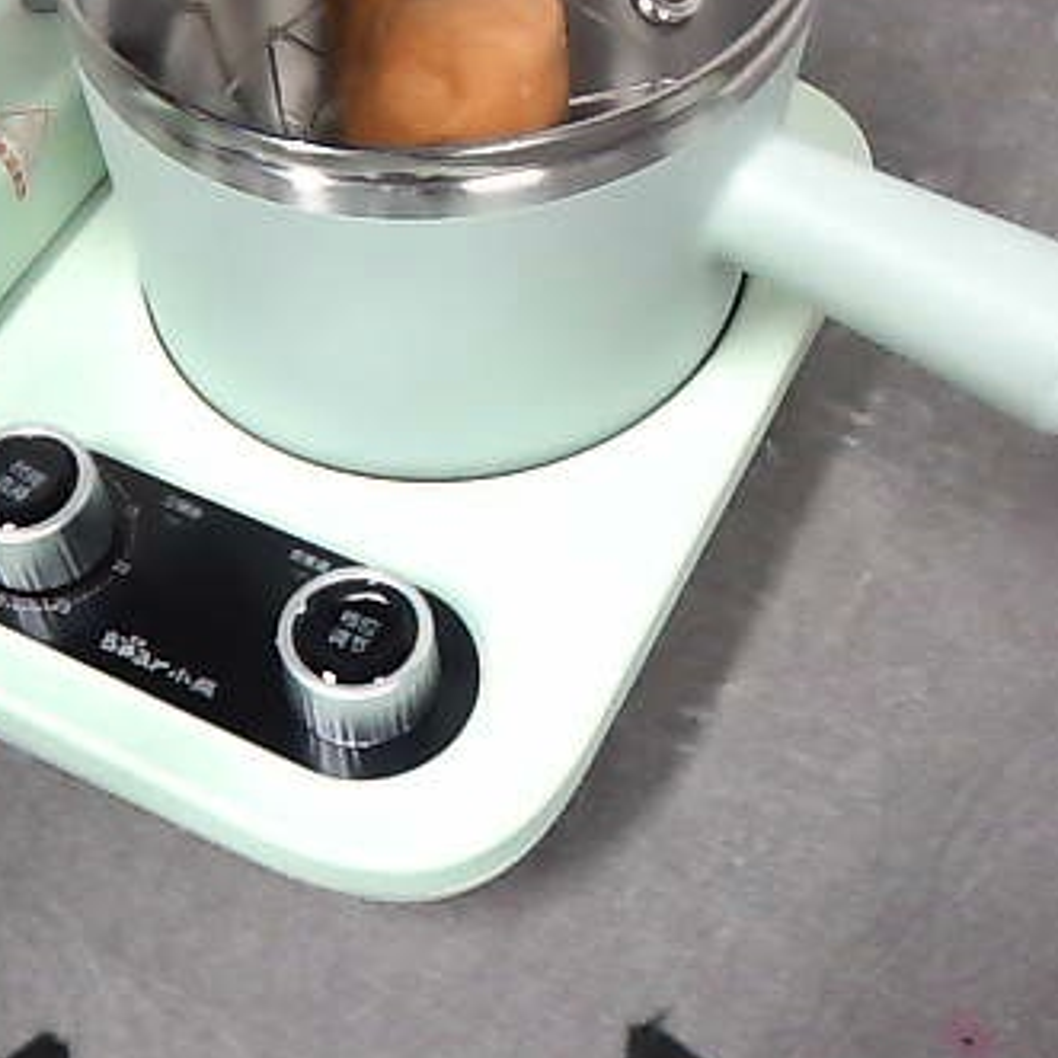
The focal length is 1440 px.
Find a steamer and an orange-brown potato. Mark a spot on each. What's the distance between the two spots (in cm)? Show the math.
Steamer: at (445, 289), depth ≈ 28.1 cm
Orange-brown potato: at (445, 52), depth ≈ 29.2 cm
Offset across the image ≈ 5.1 cm
Depth offset = 29.2 - 28.1 = 1.1 cm
Distance = √(offset across the image² + depth offset²) = √(5.1² + 1.1²) = 5.2 cm
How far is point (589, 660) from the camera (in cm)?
31.4
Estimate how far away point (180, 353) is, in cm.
34.6
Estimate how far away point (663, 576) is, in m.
0.323
